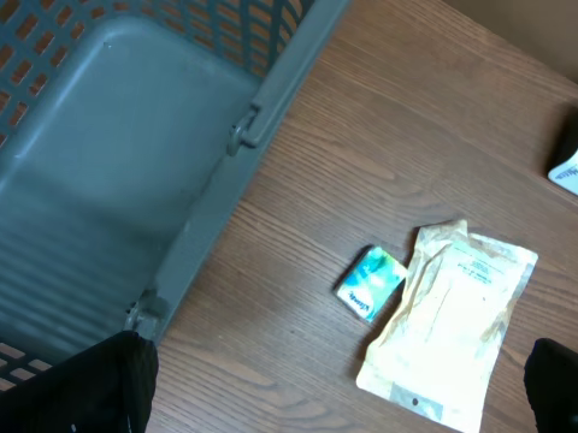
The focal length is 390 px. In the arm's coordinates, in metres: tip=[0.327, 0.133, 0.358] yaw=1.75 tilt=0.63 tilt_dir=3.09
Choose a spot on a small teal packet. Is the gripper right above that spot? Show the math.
Small teal packet: at (376, 276)
Where the gripper would land: (281, 294)
Error right in the picture ≈ 0.104 m
Error up in the picture ≈ 0.022 m
Picture right, in the arm's axes = (cos(yaw), sin(yaw)) = (cos(1.75), sin(1.75)) = (-0.178, 0.984)
Picture up, in the arm's axes = (-sin(yaw), cos(yaw)) = (-0.984, -0.178)
Move = error right · picture right + error up · picture up = 0.104 · (-0.178, 0.984) + 0.022 · (-0.984, -0.178) = (-0.040, 0.098) m
New position = tip + move = (0.327, 0.133) + (-0.040, 0.098) = (0.287, 0.231) m
Length of the move = √((-0.040)² + 0.098²) = 0.106 m
Lined up (within 0.02 m)? 0.106 ≥ 0.02, so no
